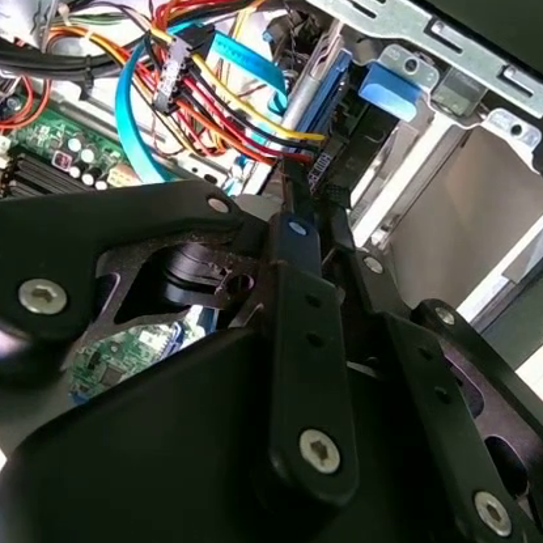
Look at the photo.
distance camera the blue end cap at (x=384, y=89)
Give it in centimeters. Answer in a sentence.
The distance from the camera to the blue end cap at (x=384, y=89) is 14 cm.
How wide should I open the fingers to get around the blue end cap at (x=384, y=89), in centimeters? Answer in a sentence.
In reality, the blue end cap at (x=384, y=89) is 1 cm wide.
